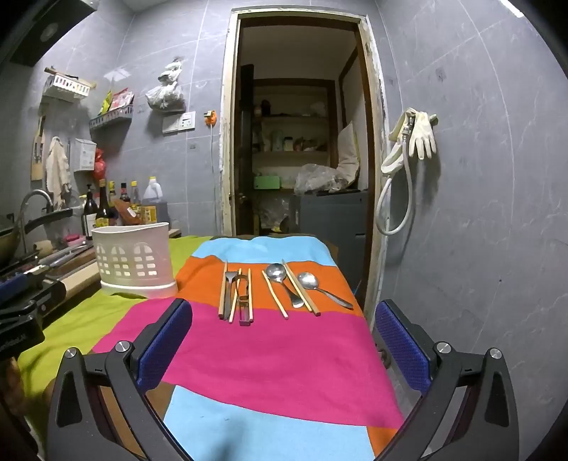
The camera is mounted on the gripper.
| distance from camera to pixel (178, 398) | 13.7 cm |
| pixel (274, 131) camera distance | 203.7 cm |
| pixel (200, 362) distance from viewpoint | 19.2 cm |
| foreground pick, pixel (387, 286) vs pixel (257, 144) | pixel (387, 286) |
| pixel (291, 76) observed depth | 181.7 cm |
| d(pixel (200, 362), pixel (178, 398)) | 5.6 cm |
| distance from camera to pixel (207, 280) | 40.4 cm |
